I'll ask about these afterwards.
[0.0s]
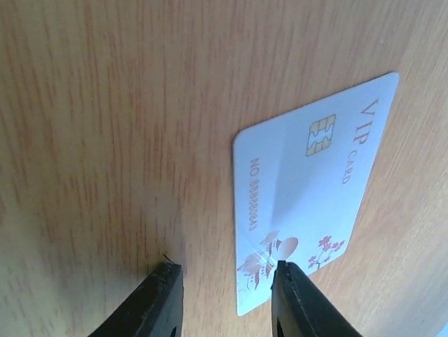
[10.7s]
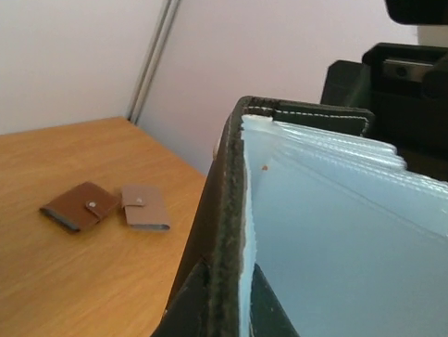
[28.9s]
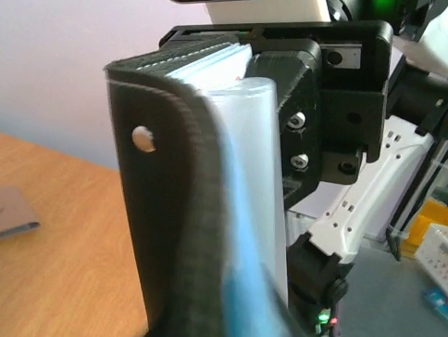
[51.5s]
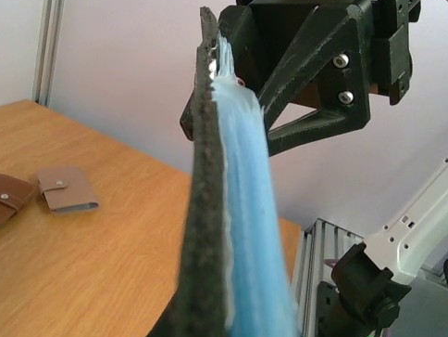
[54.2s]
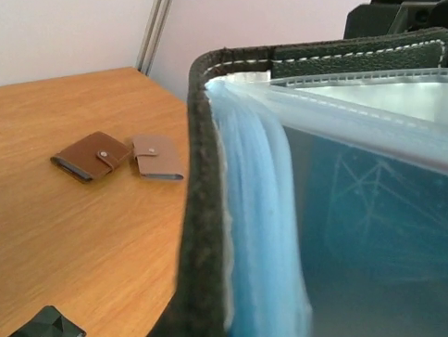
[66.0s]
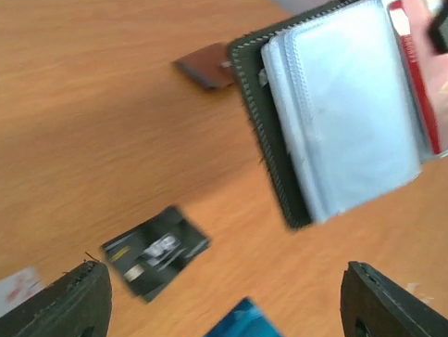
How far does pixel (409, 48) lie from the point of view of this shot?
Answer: Roughly 17.8 centimeters.
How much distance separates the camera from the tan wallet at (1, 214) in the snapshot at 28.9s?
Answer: The depth is 55.5 centimeters.
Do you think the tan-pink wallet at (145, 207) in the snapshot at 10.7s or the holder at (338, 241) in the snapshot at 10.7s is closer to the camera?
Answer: I'd say the holder.
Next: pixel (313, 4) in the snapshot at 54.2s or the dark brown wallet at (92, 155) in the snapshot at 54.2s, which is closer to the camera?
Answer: The dark brown wallet at (92, 155) in the snapshot at 54.2s.
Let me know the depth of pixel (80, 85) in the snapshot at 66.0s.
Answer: Pixel (80, 85) in the snapshot at 66.0s sits about 42.1 centimeters away.
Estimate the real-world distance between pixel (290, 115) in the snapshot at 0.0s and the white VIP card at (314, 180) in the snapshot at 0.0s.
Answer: 3.1 centimeters or so.
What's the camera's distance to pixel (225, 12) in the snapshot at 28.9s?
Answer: Approximately 15.9 centimeters.
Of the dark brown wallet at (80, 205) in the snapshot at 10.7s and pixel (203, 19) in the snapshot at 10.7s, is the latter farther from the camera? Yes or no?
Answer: yes
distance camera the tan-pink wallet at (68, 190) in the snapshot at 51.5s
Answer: Roughly 59.1 centimeters from the viewpoint.
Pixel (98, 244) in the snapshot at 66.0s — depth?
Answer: Roughly 30.7 centimeters.
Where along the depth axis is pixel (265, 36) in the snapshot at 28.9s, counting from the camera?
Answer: It's 14.7 centimeters away.
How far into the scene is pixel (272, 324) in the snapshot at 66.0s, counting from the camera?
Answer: Close to 31.3 centimeters.
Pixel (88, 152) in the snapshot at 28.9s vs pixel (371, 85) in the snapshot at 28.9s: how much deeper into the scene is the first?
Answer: Around 67.9 centimeters deeper.
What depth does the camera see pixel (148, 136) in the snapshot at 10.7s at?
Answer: 91.6 centimeters from the camera.
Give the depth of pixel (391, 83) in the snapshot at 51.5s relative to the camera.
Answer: 18.2 centimeters.
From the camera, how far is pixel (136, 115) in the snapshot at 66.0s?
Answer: Approximately 42.0 centimeters.
